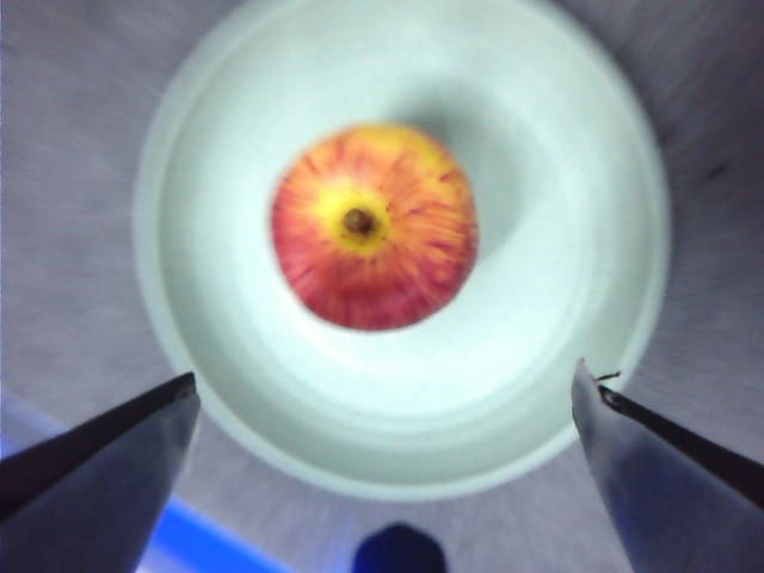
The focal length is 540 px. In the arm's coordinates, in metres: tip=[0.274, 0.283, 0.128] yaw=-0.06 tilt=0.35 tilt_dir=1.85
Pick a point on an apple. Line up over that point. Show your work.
Apple: pixel (375, 221)
Spot straight below the gripper: (417, 334)
Offset right in the image ~ -0.010 m
Offset up in the image ~ 0.044 m
Image right, in the arm's axes = (cos(yaw), sin(yaw)) = (cos(-0.06), sin(-0.06)) = (0.998, -0.060)
Image up, in the arm's axes = (-sin(yaw), cos(yaw)) = (0.060, 0.998)
Move = offset right * image right + offset up * image up = -0.010 * (0.998, -0.060) + 0.044 * (0.060, 0.998) = (-0.007, 0.045) m
Target = tip + move = (0.274, 0.283) + (-0.007, 0.045) = (0.267, 0.328) m
Distance to move = sqrt((-0.007)**2 + 0.045**2) = 0.046 m
Lined up before moving (within 0.02 m)? 0.046 >= 0.02, so no
